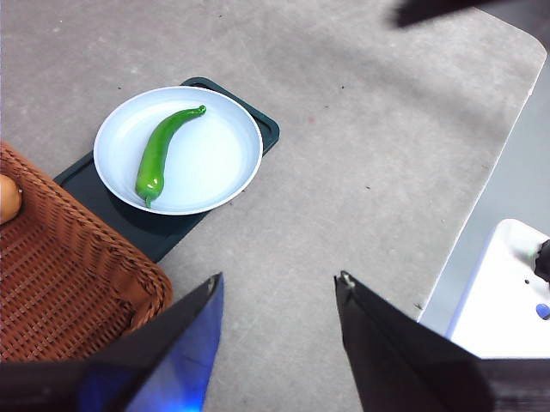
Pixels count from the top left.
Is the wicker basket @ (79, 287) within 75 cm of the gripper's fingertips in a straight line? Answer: yes
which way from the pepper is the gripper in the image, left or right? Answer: right
